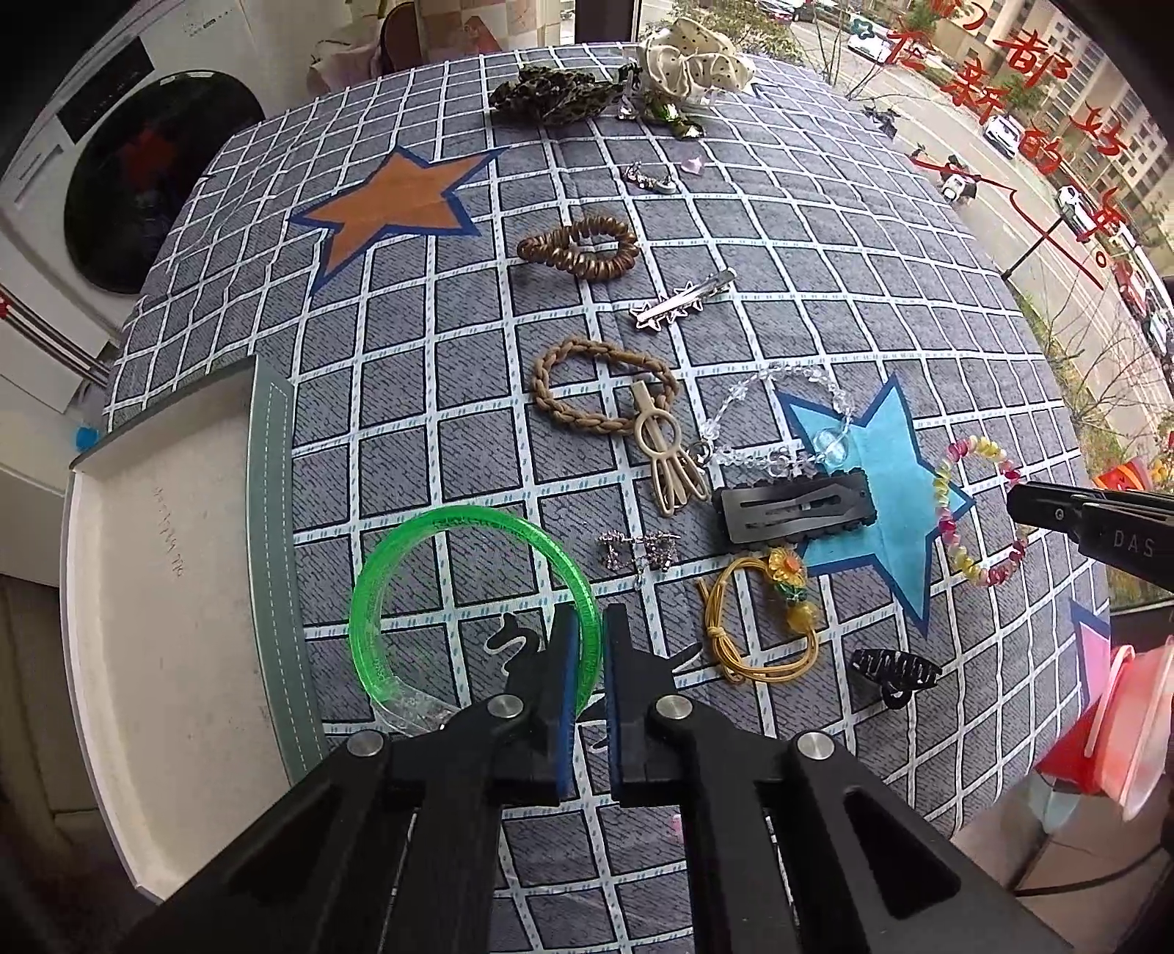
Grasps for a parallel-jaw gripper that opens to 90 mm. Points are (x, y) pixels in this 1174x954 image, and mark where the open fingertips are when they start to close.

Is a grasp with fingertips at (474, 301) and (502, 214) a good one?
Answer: No

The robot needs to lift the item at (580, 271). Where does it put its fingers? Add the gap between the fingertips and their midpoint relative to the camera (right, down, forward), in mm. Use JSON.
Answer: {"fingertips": [[540, 309], [613, 212]], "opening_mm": 85, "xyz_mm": [-6, -128, 211]}

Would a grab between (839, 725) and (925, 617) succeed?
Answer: Yes

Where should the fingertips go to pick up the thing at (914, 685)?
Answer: [[864, 710], [912, 639]]

